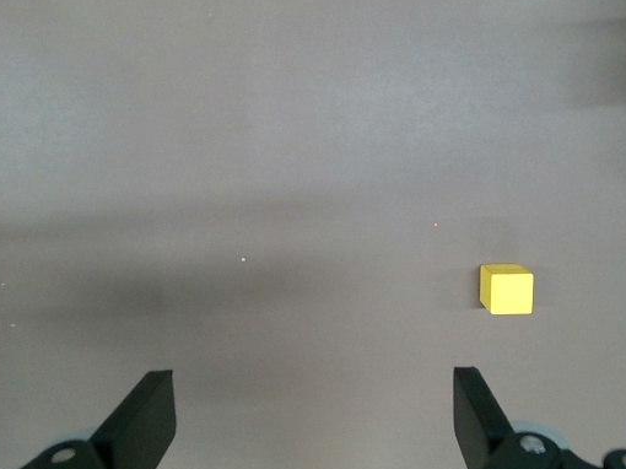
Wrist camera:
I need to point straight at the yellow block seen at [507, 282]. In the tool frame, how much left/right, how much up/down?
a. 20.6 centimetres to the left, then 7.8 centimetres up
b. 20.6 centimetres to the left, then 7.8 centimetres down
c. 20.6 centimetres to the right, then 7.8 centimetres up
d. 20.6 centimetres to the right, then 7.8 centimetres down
d

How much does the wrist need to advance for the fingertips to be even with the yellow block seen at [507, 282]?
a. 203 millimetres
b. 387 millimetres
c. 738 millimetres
b

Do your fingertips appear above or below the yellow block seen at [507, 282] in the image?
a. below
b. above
a

